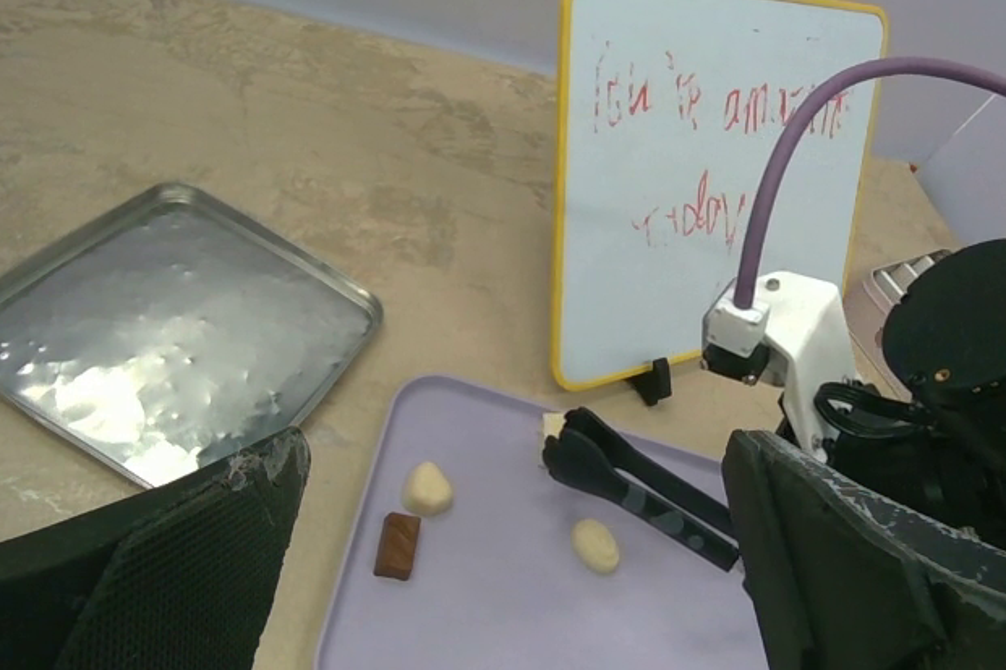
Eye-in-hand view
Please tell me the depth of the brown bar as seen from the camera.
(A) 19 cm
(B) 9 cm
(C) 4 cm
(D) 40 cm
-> (D)
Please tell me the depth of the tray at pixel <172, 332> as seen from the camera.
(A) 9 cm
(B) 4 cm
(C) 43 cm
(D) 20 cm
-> (C)
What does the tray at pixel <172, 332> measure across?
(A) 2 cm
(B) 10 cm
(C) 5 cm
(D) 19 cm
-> (D)
